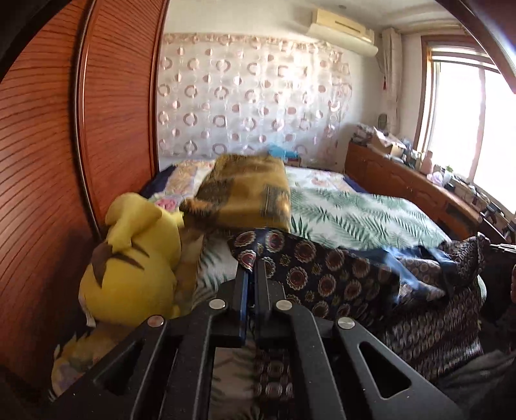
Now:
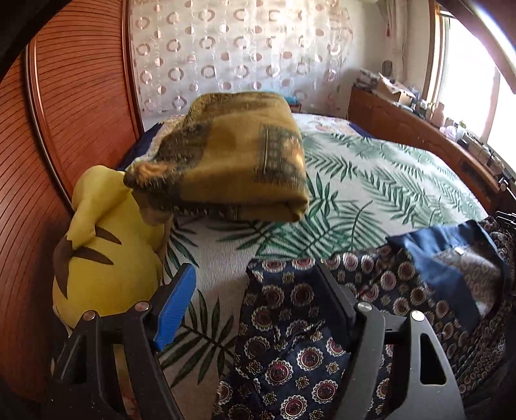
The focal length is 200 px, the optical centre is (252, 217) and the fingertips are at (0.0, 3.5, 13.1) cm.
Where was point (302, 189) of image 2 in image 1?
[285, 224]
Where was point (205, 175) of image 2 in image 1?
[231, 211]
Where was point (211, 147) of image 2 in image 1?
[233, 195]
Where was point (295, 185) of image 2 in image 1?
[281, 222]
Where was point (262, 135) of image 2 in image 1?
[265, 190]
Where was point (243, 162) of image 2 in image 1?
[253, 206]
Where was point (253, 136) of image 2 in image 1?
[260, 191]
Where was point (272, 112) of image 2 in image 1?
[272, 176]
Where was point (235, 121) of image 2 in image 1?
[249, 180]
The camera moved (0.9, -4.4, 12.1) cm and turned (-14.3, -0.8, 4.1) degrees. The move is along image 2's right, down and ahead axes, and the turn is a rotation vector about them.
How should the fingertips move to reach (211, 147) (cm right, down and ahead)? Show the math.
Same point in image 1: (233, 195)
Lens distortion: too large to triangulate
Estimated depth ≈ 19.1 cm
Right of the camera ≈ -4.2 cm
Down from the camera ≈ -7.1 cm
From the fingertips = (right, down, depth) - fingertips = (-4.2, -7.1, 19.1) - (0.0, 3.5, 13.1) = (-4.2, -10.6, 6.0) cm
Is that point where the fingertips would close? no
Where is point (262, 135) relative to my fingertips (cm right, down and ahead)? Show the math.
Same point in image 1: (265, 190)
Lens distortion: small
Without the rotation = (265, 190) rotated by (14.3, 0.8, -4.1) degrees = (265, 135)
Disparity in x = 265 - 262 = 3 px, too small to triangulate
Estimated depth ≈ 19.1 cm
Right of the camera ≈ 0.9 cm
Down from the camera ≈ -8.4 cm
From the fingertips = (right, down, depth) - fingertips = (0.9, -8.4, 19.1) - (0.0, 3.5, 13.1) = (0.9, -11.9, 6.0) cm
Is that point where the fingertips would close? no
